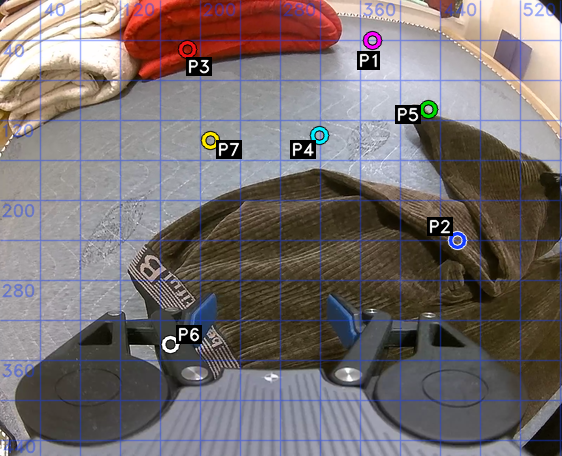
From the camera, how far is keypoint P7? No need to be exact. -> 15 inches.
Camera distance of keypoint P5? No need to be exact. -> 18 inches.
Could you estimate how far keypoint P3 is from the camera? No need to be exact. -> 20 inches.
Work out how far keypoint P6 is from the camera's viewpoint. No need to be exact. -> 3 inches.
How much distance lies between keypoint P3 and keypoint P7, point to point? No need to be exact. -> 14 inches.
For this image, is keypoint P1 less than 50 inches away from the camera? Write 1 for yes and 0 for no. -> 1
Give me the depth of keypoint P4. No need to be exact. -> 15 inches.
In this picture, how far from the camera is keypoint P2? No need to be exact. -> 10 inches.
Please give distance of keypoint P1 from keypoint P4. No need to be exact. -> 26 inches.
